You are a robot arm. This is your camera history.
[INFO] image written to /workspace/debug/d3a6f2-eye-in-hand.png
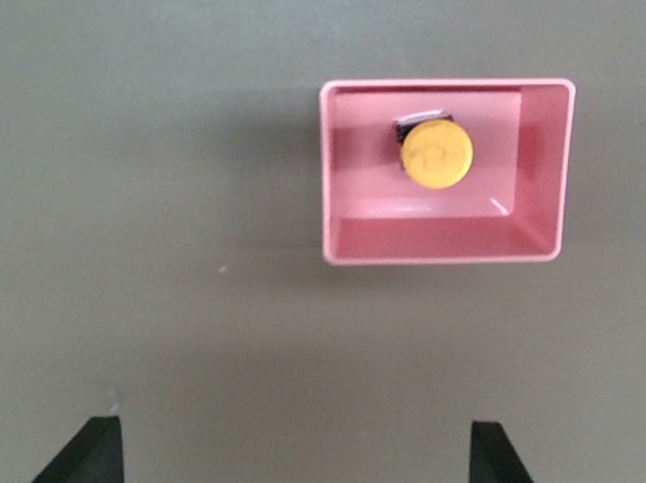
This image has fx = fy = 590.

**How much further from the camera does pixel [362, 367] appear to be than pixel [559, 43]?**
75 mm

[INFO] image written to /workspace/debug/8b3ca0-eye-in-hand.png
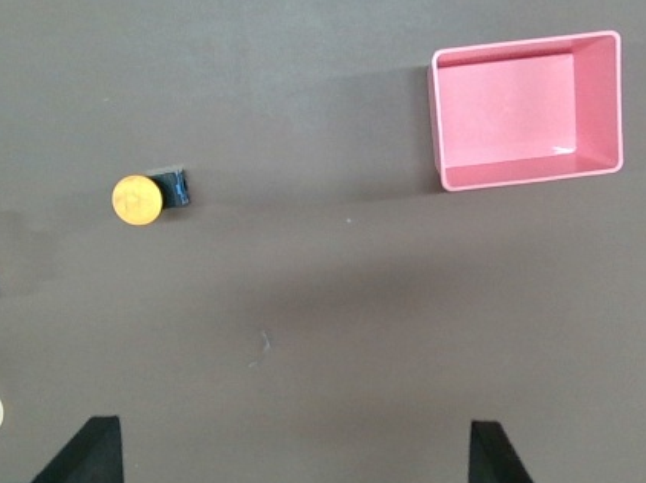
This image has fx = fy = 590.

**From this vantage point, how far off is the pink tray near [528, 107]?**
512 mm

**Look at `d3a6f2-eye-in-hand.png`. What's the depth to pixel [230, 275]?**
438 mm

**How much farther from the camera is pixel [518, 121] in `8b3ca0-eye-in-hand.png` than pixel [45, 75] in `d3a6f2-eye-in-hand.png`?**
121 mm

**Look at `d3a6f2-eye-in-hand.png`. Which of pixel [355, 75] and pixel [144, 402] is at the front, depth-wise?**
pixel [355, 75]

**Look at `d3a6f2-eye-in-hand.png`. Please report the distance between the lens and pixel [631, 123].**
402 mm

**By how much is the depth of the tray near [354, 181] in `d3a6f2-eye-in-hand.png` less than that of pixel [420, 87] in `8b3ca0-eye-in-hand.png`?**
99 mm

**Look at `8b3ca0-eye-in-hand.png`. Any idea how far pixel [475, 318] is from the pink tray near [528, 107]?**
201 mm

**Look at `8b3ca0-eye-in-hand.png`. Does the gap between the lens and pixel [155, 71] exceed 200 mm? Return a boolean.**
true

